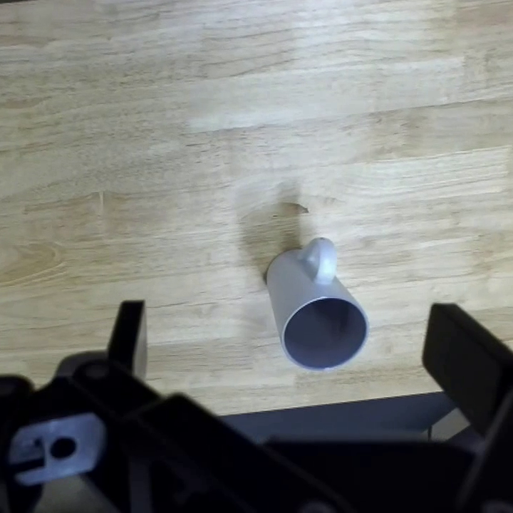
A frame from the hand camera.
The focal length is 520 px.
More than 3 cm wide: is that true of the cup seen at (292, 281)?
yes
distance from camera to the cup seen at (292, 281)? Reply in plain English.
Looking through the camera, the cup seen at (292, 281) is about 21.0 in away.
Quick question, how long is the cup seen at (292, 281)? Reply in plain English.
At full length, the cup seen at (292, 281) measures close to 5.4 in.
